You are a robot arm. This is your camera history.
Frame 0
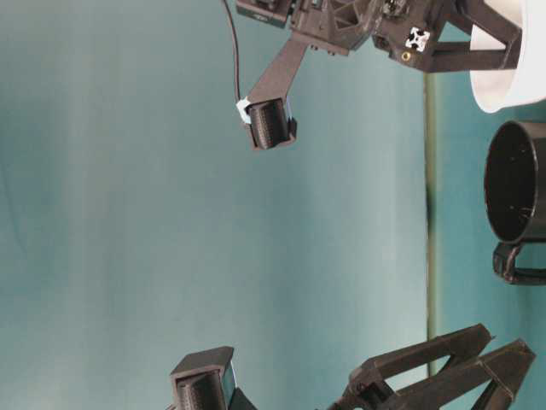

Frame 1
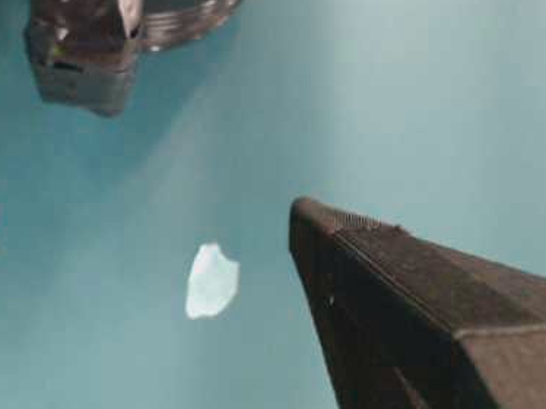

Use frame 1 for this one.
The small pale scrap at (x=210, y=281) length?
1.9 centimeters.
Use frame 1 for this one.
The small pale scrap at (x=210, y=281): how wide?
1.3 centimeters, roughly.
